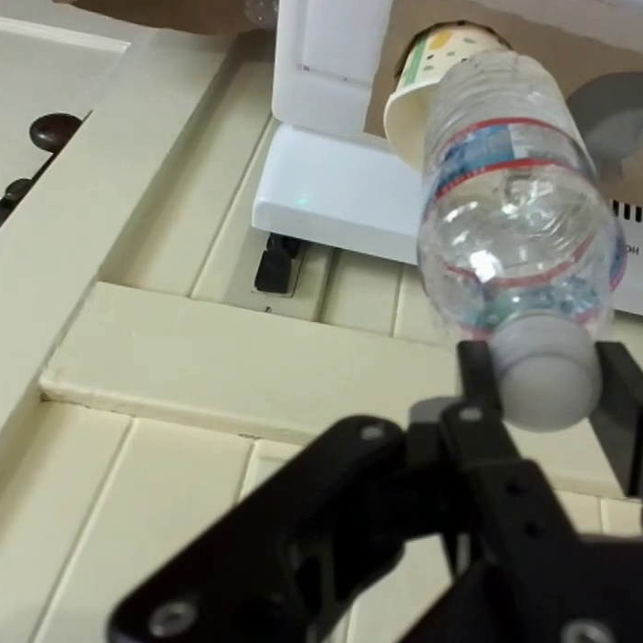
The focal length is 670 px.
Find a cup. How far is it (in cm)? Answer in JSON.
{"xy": [445, 44], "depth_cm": 39.5}
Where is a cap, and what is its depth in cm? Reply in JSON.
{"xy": [543, 347], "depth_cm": 15.7}
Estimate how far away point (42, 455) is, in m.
0.424
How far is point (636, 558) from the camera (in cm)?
9.2
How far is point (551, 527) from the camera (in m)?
0.089
